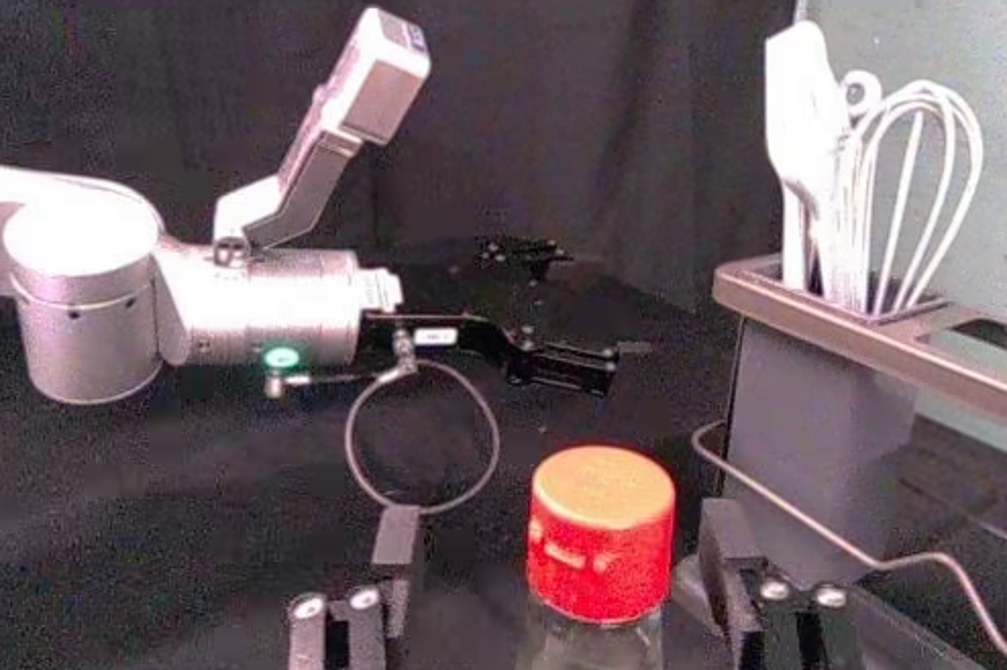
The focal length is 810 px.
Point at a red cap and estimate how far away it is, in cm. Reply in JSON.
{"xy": [600, 532], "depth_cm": 14.8}
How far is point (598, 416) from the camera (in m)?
0.53
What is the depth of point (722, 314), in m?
0.97
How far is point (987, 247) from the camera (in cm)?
77.2
